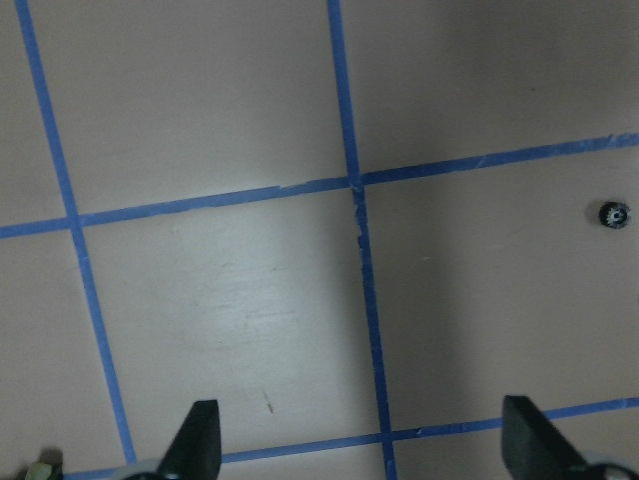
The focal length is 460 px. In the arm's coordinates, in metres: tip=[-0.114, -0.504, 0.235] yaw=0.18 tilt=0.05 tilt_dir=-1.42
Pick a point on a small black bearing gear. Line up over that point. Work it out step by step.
Small black bearing gear: pixel (615, 214)
Going straight down, the gripper lands at: (338, 262)
Offset right in the image ≈ 0.231 m
Offset up in the image ≈ 0.037 m
Image right, in the arm's axes = (cos(yaw), sin(yaw)) = (cos(0.18), sin(0.18)) = (0.984, 0.179)
Image up, in the arm's axes = (-sin(yaw), cos(yaw)) = (-0.179, 0.984)
Move = offset right * image right + offset up * image up = 0.231 * (0.984, 0.179) + 0.037 * (-0.179, 0.984) = (0.221, 0.078) m
Target = tip + move = (-0.114, -0.504) + (0.221, 0.078) = (0.107, -0.426) m
Distance to move = sqrt(0.221^2 + 0.078^2) = 0.234 m
Lined up to begin with (within 0.02 m)? 0.234 >= 0.02, so no
